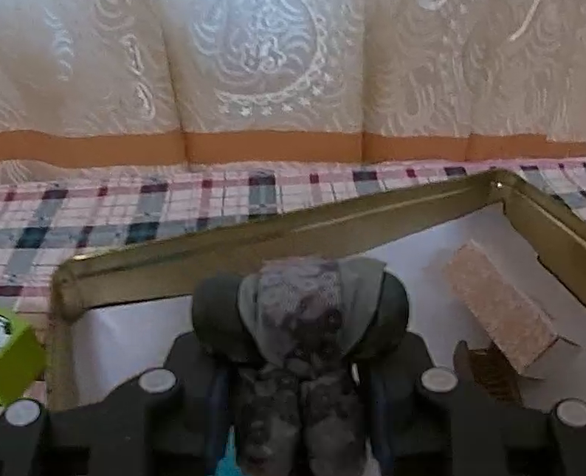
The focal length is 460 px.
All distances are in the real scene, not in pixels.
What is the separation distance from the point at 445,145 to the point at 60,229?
0.33 m

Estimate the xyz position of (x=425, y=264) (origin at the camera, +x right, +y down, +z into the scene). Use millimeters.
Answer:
(81, 17, 269)

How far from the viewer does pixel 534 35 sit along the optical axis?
312 millimetres

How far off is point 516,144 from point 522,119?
0.03m

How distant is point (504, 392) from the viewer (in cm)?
18.3

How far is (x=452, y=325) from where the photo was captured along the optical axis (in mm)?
235

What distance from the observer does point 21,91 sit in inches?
12.28

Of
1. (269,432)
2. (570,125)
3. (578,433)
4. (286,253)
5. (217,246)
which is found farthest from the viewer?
(570,125)

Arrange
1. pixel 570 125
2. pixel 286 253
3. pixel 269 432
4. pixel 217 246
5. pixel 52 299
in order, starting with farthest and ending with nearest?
pixel 570 125 → pixel 286 253 → pixel 217 246 → pixel 52 299 → pixel 269 432

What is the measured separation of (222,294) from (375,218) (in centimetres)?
18.7

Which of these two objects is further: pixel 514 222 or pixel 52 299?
pixel 514 222

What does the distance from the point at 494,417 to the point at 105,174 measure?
13.72 inches

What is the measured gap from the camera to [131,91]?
315 mm

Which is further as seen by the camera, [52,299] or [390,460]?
[52,299]

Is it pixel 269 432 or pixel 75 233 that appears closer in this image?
pixel 269 432

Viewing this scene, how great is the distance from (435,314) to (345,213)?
7.7 cm

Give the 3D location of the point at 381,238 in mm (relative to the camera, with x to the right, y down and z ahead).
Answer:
(55, 1, 279)

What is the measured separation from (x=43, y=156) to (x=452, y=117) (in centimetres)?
36.1

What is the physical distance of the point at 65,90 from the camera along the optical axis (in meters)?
0.31

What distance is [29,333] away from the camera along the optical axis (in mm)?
191

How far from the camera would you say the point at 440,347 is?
0.22m

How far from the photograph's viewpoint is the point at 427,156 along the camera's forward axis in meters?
0.39

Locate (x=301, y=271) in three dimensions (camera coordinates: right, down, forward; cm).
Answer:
(0.2, 0.7, 9.8)
